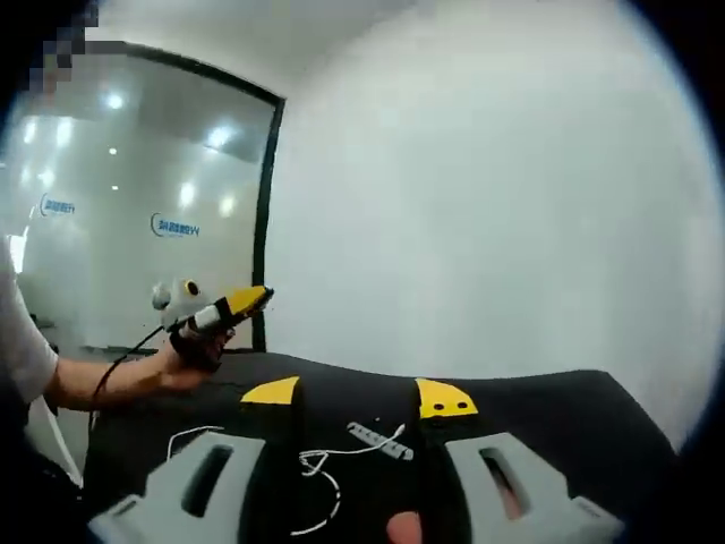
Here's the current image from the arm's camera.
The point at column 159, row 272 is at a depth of 70.5 cm.
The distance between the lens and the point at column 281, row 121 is 123.8 cm.
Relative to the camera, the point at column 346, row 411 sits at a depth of 34.0 cm.
